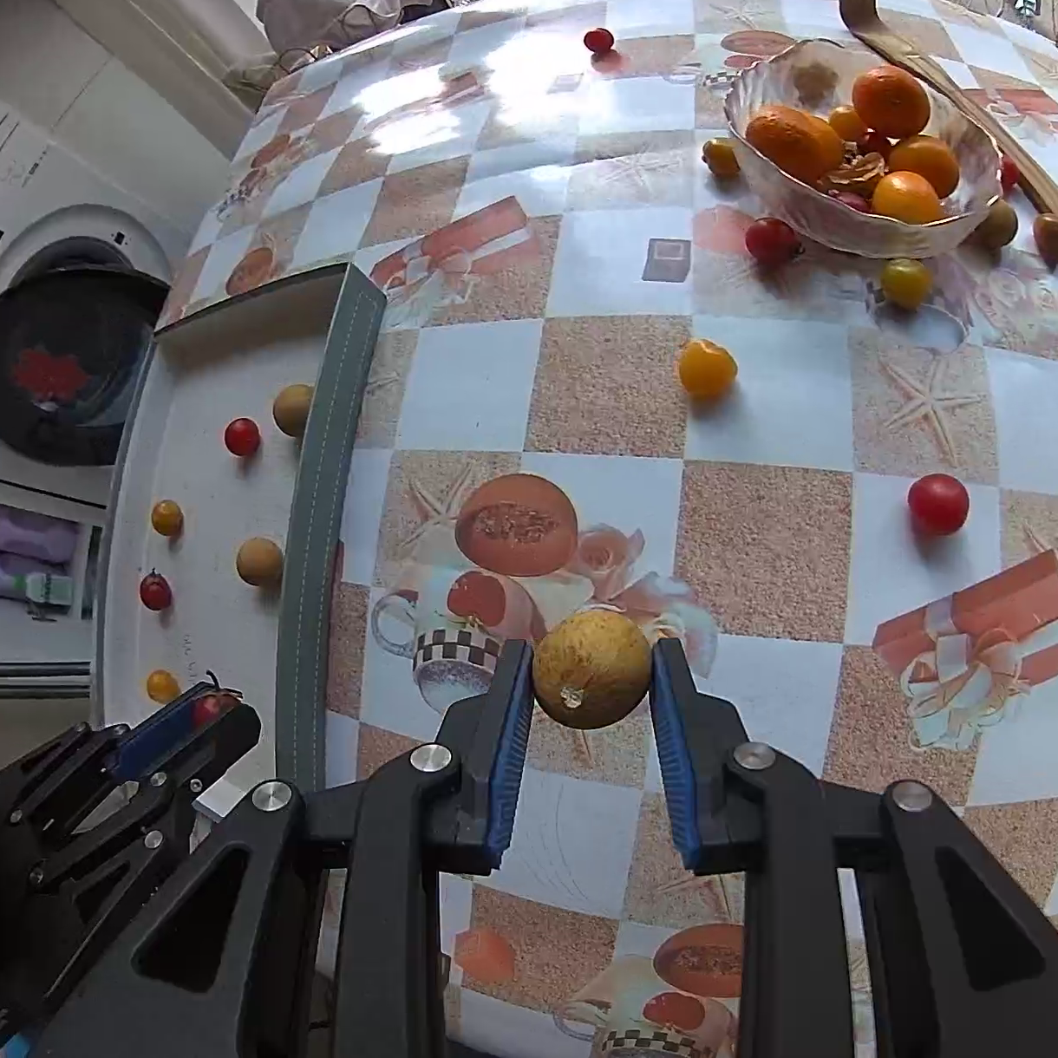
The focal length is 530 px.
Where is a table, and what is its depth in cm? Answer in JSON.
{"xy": [776, 538], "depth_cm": 18.5}
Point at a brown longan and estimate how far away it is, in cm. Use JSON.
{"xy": [591, 682], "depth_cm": 10.0}
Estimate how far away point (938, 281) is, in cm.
18.1
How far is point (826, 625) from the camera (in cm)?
17.4
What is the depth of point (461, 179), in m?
0.26
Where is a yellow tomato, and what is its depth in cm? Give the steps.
Position in the image: (707, 367)
Opposite edges: (683, 347), (725, 390)
Size in pixels = √((725 − 683)² + (390 − 347)²) = 60 px
True size ≈ 2.2 cm
Depth = focal length × true size ÷ size in pixels = 530 × 2.2 ÷ 60 = 19.4 cm
